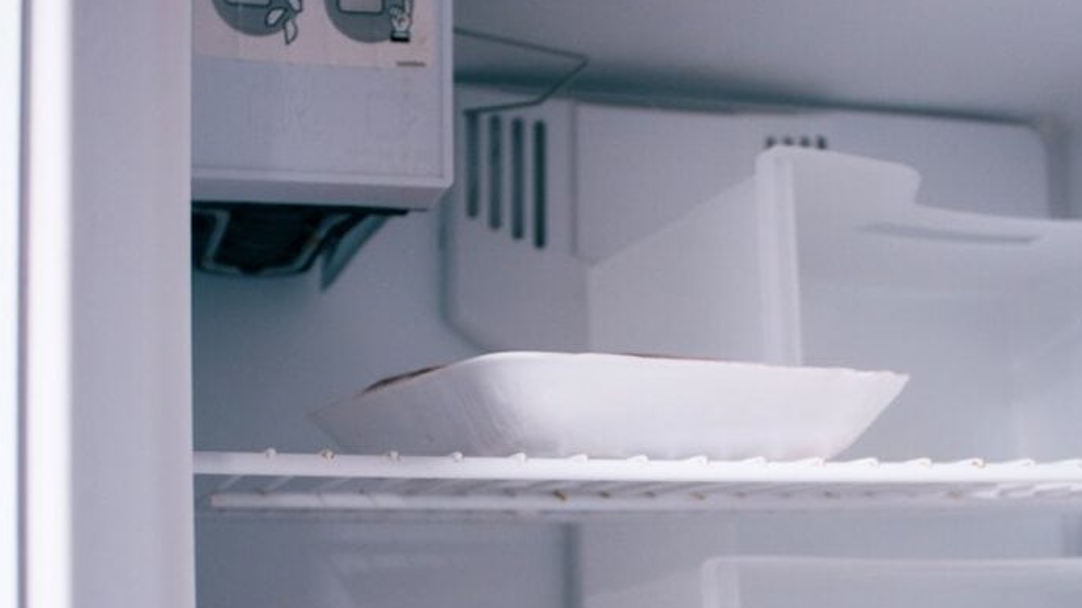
Longest side of the styrofoam tray located at (610,407) — how long? Reply in plain English. Looks like 9.6 in.
Tell me how far into the scene the ice maker unit sits, measured from the camera. Reply in plain English. 42.6 in from the camera.
